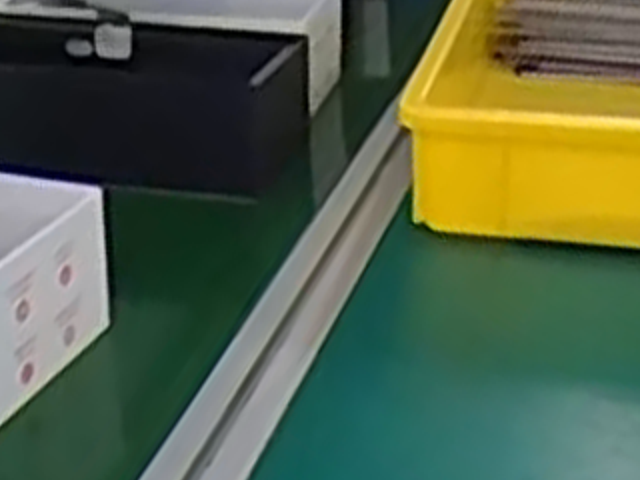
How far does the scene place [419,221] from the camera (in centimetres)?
82.5

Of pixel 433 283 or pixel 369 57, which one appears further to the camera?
pixel 369 57

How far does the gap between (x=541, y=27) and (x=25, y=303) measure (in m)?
0.538

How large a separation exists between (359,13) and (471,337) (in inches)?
25.08

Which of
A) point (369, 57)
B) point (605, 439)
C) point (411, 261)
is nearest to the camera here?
point (605, 439)

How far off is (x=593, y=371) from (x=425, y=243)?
0.146 m

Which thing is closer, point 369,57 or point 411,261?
point 411,261

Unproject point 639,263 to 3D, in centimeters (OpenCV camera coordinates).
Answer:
(16.8, 1.2, 80.5)

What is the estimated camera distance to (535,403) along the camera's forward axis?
2.238 ft

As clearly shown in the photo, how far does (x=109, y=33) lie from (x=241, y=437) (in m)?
0.414

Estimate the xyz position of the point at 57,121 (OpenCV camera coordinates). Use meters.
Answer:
(-0.154, -0.070, 0.884)

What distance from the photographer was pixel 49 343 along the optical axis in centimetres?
68.8

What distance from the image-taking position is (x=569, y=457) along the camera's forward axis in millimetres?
642

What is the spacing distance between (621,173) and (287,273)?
0.588 feet

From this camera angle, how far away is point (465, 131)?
0.789 metres

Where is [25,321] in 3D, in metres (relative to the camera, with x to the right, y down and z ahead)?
(-0.131, 0.036, 0.668)

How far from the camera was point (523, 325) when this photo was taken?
0.741 meters

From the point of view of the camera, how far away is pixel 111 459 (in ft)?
2.431

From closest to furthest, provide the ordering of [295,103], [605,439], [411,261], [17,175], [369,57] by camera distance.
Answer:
[605,439] < [17,175] < [411,261] < [295,103] < [369,57]

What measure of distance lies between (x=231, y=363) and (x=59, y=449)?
9.0 cm

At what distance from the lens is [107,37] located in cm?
98.8

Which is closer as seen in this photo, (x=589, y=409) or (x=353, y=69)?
(x=589, y=409)

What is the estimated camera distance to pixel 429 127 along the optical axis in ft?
2.602
